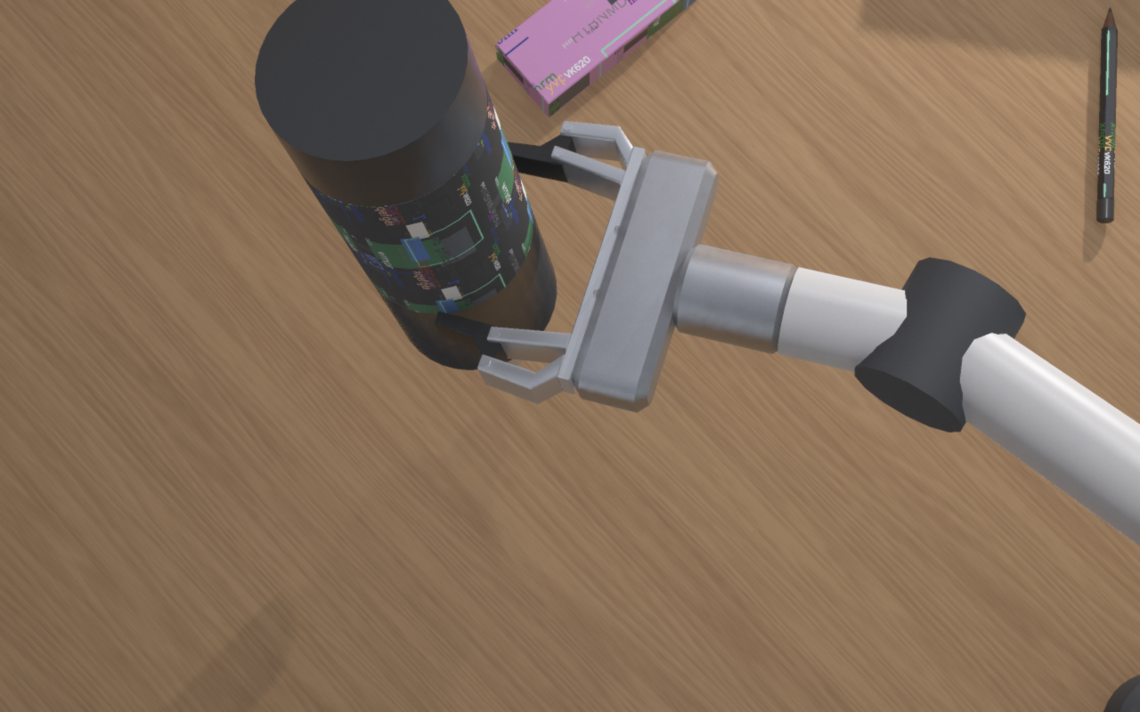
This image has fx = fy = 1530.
further back: the bottle at pixel (409,163) or the pencil at pixel (1107,121) = the pencil
camera range to the spot at (983,380) = 66.6cm
depth at the spot at (37,509) = 93.6cm
the spot at (543,20) z distance from camera = 97.0cm
